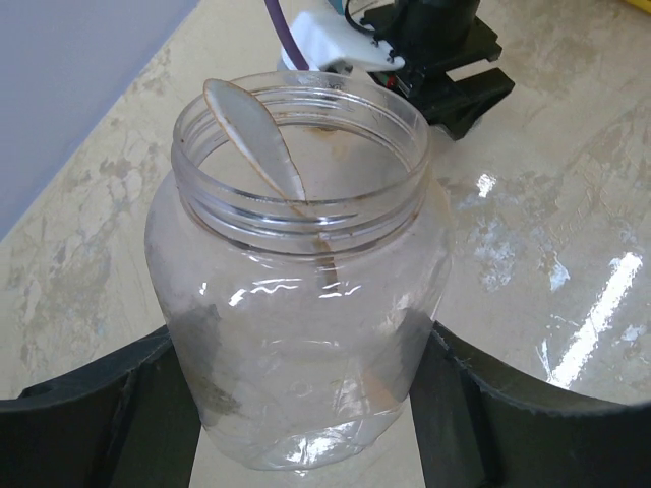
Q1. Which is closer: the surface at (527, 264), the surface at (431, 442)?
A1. the surface at (431, 442)

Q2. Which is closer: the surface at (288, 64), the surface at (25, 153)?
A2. the surface at (288, 64)

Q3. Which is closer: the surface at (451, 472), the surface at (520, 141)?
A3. the surface at (451, 472)

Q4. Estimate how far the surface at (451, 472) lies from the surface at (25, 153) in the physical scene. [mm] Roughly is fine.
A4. roughly 580 mm

